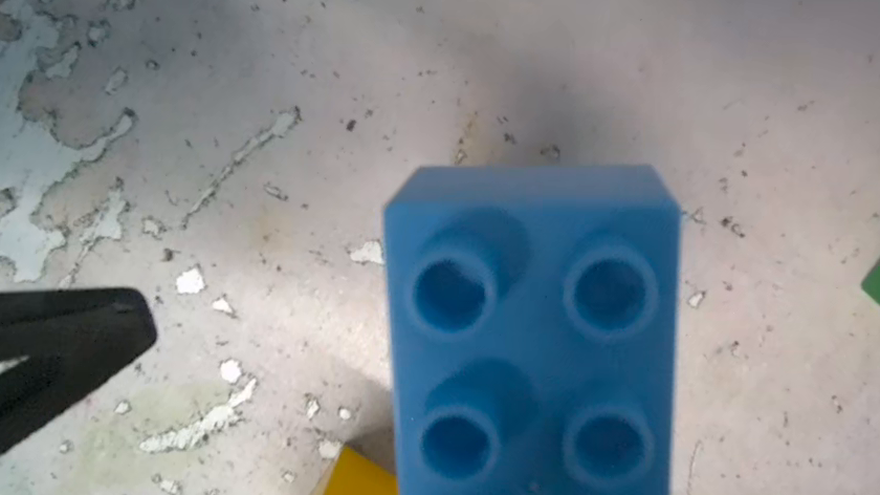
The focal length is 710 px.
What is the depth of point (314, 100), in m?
0.18
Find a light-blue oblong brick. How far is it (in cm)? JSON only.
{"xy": [531, 374], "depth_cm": 8.0}
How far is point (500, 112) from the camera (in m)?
0.18
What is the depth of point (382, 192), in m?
0.18
